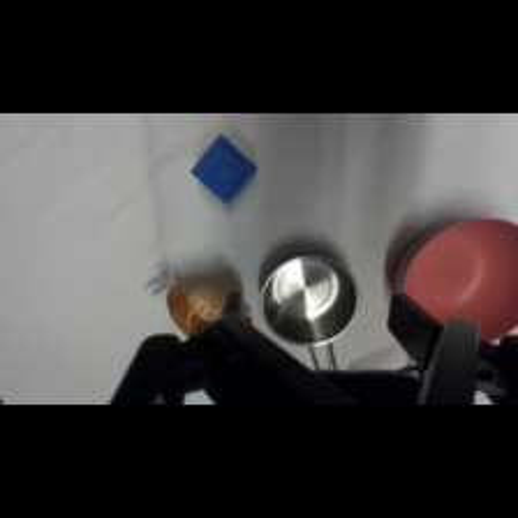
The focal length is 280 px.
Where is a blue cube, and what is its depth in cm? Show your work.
Location: (223, 167)
Opposite edges: (206, 153), (242, 186)
Apparent size = √((242 − 206)² + (186 − 153)²) = 49 px
Physical size ≈ 5.5 cm
Distance = focal length × physical size ÷ apparent size = 280 × 5.5 ÷ 49 = 31.4 cm
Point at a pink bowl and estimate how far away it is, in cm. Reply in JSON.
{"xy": [463, 278], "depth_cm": 40.2}
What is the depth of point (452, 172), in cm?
36.8
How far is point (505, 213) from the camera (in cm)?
38.1
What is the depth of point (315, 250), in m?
0.401
